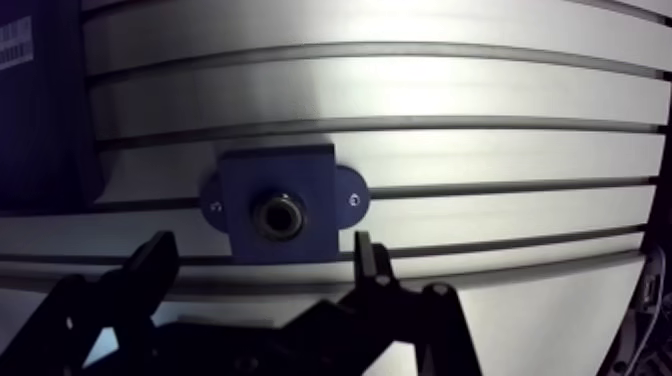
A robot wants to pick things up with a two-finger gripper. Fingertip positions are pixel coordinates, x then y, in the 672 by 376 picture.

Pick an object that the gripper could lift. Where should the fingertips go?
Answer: [[219, 204], [349, 197]]

